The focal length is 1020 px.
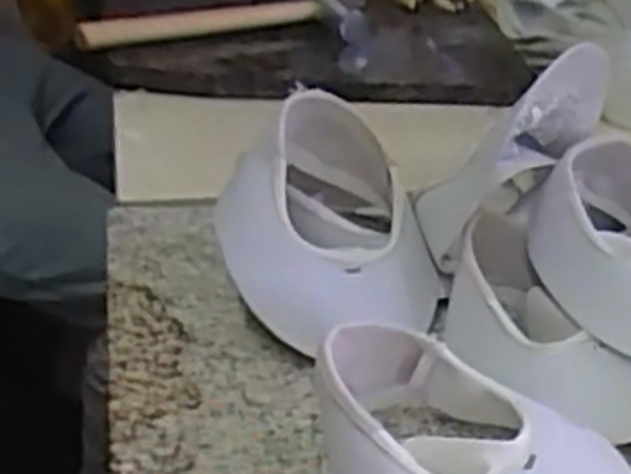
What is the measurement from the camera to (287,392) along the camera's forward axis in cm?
53.2

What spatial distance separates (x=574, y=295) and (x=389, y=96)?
411 millimetres

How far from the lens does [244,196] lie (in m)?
0.597

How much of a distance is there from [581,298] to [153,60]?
1.589ft

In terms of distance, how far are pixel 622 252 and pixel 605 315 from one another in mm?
39

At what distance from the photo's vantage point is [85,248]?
3.613ft

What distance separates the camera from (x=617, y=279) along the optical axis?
52.7 centimetres

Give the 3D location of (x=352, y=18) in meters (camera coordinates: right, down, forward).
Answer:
(0.037, -0.202, 0.970)

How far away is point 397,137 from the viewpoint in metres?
0.858

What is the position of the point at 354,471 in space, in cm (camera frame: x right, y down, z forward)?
(1.7, 10.2, 44.6)

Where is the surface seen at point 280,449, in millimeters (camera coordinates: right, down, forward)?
(-15, 100, 492)

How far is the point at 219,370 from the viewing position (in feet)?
1.787

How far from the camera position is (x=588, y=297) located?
1.751ft

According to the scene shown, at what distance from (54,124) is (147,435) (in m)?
0.810

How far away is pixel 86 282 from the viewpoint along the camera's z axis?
109.1 cm

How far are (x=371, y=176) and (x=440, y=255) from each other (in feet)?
0.208

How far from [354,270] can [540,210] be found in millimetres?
110

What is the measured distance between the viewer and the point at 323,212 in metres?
0.607
